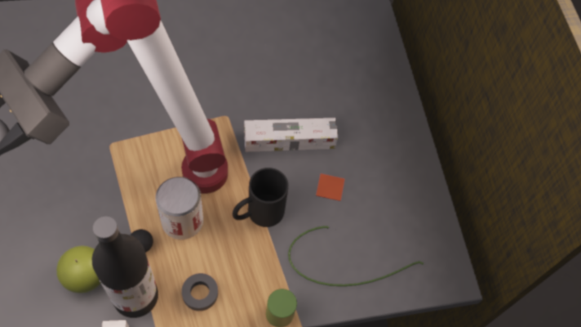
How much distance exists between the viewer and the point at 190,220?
1.126 metres

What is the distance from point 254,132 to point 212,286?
0.302m

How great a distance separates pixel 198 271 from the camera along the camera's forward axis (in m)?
1.165

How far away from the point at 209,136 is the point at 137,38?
312mm

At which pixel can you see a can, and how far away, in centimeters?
(179,208), 110.0 centimeters

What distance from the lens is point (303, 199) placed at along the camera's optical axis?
124.7 centimetres

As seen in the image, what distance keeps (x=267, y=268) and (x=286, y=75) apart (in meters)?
0.420

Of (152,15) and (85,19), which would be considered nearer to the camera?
(152,15)

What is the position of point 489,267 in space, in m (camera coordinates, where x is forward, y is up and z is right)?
(1.260, -0.200, 0.381)

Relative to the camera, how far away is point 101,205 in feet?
3.976

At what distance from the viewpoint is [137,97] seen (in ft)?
4.350

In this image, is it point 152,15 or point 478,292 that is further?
point 478,292

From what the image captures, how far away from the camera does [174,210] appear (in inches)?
43.20

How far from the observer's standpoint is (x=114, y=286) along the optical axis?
3.183ft

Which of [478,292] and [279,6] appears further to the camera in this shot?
[279,6]

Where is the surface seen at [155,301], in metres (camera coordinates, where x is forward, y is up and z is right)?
(1.121, -0.231, -0.227)

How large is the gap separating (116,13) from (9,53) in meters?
0.289

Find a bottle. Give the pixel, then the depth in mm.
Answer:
(123,270), 944 mm

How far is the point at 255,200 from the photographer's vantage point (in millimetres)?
1133
